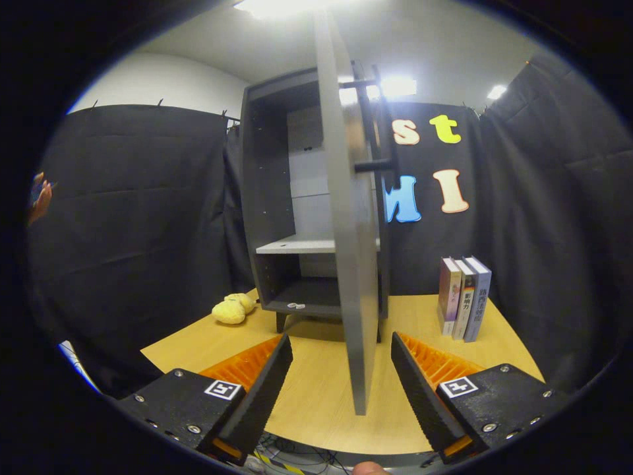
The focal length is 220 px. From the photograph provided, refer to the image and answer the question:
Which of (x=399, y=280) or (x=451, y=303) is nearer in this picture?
(x=451, y=303)

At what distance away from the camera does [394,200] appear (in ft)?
3.522

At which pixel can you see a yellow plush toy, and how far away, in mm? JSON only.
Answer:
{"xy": [232, 309], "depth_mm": 710}

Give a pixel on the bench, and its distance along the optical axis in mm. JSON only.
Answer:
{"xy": [312, 396], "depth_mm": 344}

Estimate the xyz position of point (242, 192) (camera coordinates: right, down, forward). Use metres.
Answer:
(-0.208, -0.145, 0.571)

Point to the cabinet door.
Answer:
(349, 224)

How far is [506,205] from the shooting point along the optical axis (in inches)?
28.90

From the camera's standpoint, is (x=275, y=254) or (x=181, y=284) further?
(x=181, y=284)

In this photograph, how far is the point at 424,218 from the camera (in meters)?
1.020

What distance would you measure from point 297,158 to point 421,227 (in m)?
0.723

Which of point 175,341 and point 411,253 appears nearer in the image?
point 175,341

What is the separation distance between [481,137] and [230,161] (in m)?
1.563

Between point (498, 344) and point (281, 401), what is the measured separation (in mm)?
564

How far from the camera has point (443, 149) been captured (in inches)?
38.15

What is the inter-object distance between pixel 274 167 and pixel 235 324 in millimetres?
670

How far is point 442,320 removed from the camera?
51.8cm

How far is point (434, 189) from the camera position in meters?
0.994

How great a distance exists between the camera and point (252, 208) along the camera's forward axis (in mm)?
609

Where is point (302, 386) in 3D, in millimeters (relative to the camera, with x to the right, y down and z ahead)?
(-47, 385, 380)

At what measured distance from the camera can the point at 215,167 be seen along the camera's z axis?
49.13 inches
